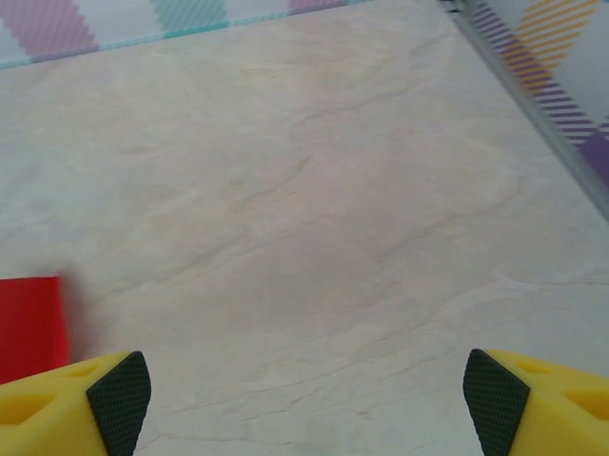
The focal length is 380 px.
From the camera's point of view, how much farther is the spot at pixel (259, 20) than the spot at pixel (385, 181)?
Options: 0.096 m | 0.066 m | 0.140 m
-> 0.140 m
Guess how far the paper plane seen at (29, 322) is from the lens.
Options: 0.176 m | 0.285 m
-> 0.285 m
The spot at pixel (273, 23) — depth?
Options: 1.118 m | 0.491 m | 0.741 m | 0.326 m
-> 0.491 m
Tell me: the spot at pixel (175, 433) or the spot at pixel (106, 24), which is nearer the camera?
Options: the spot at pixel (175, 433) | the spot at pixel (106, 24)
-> the spot at pixel (175, 433)
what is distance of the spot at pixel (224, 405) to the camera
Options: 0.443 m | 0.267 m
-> 0.267 m
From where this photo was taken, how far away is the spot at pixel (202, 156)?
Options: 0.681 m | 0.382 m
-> 0.382 m
